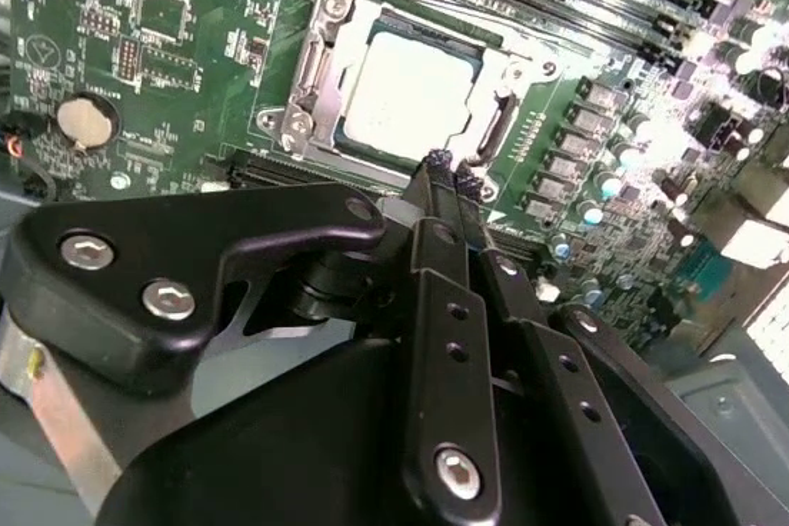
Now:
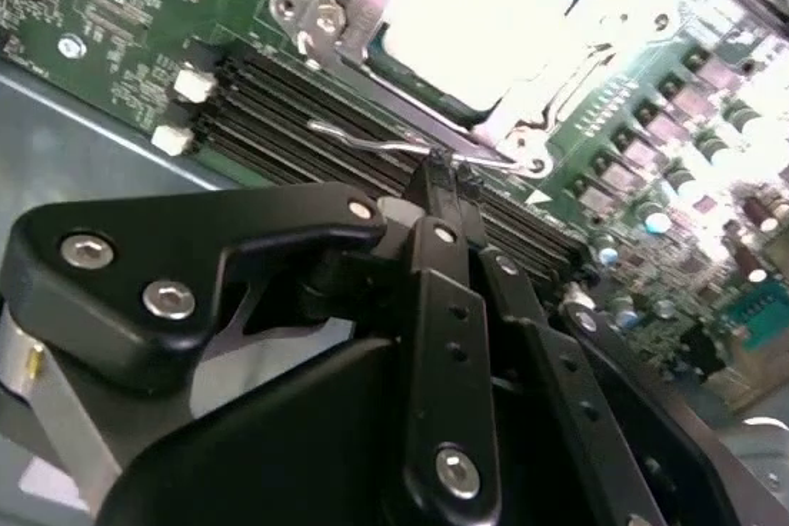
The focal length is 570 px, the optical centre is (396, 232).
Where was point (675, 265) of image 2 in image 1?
[622, 245]
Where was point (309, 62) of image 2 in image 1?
[294, 155]
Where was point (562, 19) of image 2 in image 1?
[471, 84]
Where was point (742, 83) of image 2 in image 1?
[627, 97]
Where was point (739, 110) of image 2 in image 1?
[632, 117]
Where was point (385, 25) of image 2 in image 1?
[342, 118]
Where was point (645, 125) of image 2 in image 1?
[560, 145]
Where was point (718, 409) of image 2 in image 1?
[688, 357]
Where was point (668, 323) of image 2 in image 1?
[633, 293]
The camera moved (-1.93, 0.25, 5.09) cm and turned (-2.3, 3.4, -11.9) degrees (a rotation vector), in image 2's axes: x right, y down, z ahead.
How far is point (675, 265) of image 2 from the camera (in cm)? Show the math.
In image 1: (622, 245)
Lens distortion: small
Without the rotation = (622, 245) rotated by (2.3, -3.4, 11.9) degrees = (579, 264)
Parallax in x = 579 - 675 = -96 px
Pixels from centre = 579 - 396 = 183 px
Depth = (focal length × move right - pixels from centre × move ahead) / parallax = (570 × (-1.93) - 183 × 5.09) / (-96) = (-1100.1 - 931.47) / (-96) = -2031.57 / (-96) = 21.2 cm
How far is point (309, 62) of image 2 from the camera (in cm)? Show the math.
In image 1: (294, 155)
Lens distortion: small
Without the rotation = (294, 155) rotated by (2.3, -3.4, 11.9) degrees = (279, 107)
Parallax in y = 107 - 62 = 45 px
Pixels from centre = 107 - 232 = -125 px
Depth = (focal length × move down - pixels from centre × move ahead) / parallax = (570 × 0.25 - (-125) × 5.09) / 45 = (142.5 - (-636.25)) / 45 = 778.75 / 45 = 17.3 cm
